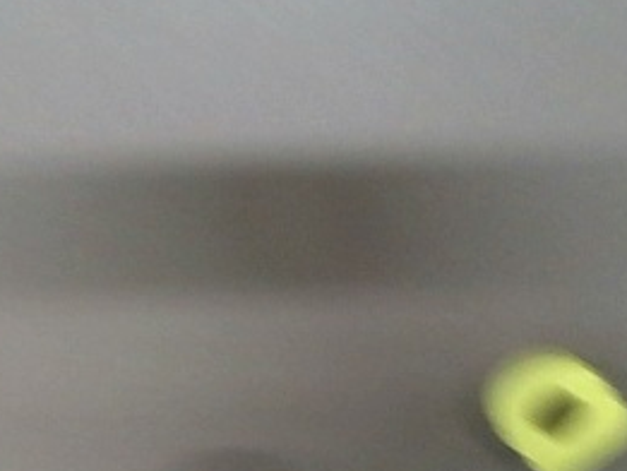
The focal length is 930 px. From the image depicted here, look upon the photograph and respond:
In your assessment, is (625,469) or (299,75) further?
(625,469)

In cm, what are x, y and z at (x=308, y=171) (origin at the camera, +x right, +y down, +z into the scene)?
(-0.2, -1.4, 20.7)

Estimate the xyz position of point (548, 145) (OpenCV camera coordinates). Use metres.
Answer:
(0.049, -0.019, 0.209)

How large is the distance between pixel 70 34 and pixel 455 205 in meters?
0.09

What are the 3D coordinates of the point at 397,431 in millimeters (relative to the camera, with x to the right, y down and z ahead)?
(19, 46, 220)

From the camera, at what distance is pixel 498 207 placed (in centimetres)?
21.1

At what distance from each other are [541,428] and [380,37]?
0.09m

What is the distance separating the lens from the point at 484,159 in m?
0.21

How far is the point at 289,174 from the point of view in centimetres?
20.6

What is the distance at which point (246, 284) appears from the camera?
21.1 cm

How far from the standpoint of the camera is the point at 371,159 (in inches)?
8.15

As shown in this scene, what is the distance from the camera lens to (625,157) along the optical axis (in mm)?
211

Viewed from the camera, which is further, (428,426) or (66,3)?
(428,426)

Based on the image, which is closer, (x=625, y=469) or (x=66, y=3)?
(x=66, y=3)

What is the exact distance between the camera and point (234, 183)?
0.21m

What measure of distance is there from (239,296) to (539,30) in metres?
0.08

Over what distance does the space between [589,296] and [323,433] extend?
67mm

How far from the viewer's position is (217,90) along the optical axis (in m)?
0.20

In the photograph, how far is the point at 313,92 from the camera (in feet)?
0.67
